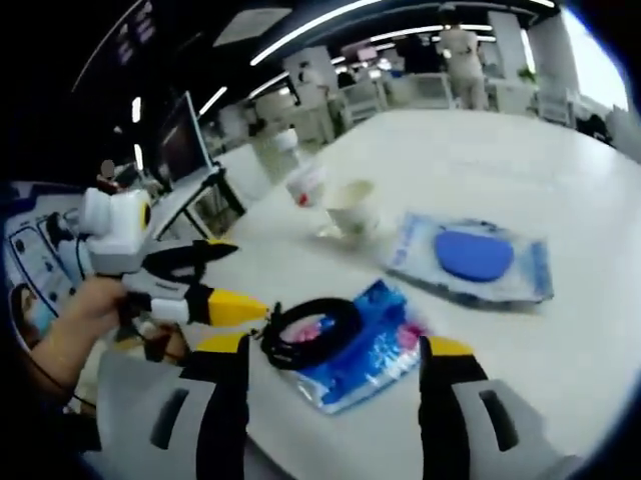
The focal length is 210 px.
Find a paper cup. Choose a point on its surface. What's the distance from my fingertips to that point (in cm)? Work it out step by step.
Where the fingertips would meet: at (349, 330), depth: about 12.8 cm
Paper cup: at (351, 207), depth: about 24.4 cm
Forward = object depth - fingertip depth = 24.4 - 12.8 = 11.6 cm
Right of the fingertips: about 1.1 cm
Down from the fingertips: about -9.7 cm
Straight-line distance = sqrt(forward^2 + right^2 + down^2) = sqrt(11.6^2 + 1.1^2 + (-9.7)^2) = 15.2 cm
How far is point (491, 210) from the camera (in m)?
0.260
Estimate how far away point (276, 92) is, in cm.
365.5
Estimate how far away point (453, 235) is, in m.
0.245
